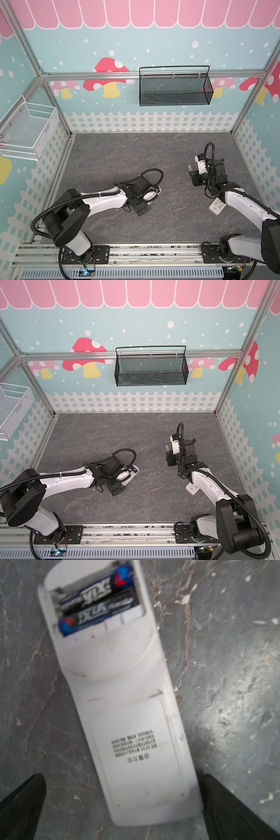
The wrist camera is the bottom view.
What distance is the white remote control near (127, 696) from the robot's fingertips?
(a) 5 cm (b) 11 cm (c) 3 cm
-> (a)
